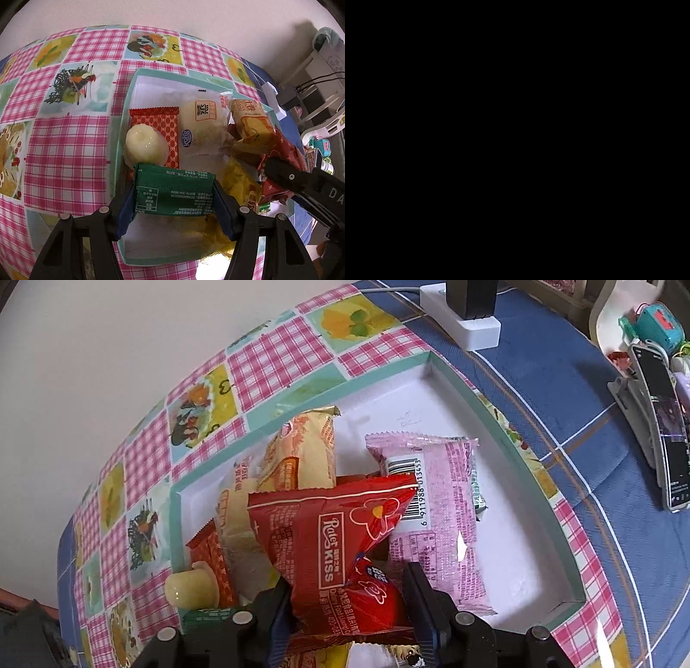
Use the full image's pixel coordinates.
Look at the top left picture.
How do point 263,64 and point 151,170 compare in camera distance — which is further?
point 263,64

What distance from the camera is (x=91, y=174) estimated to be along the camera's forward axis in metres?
0.130

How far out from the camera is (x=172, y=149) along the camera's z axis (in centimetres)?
14.5

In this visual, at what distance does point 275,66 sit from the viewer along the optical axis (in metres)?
0.405

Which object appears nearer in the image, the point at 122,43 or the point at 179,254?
the point at 179,254

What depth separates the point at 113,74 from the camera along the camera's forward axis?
0.192 meters

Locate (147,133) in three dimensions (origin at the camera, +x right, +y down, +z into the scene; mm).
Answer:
(-20, -5, 111)

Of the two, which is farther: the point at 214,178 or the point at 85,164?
the point at 85,164

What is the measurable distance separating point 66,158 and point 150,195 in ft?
0.369

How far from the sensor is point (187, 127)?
152 millimetres

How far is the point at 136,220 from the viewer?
0.123m

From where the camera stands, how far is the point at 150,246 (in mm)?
114

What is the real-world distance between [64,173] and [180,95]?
0.191m

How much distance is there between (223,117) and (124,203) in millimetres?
131

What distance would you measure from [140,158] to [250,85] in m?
0.347

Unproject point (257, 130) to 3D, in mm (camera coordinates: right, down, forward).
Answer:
(92, -11, 130)

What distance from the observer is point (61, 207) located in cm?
10.2

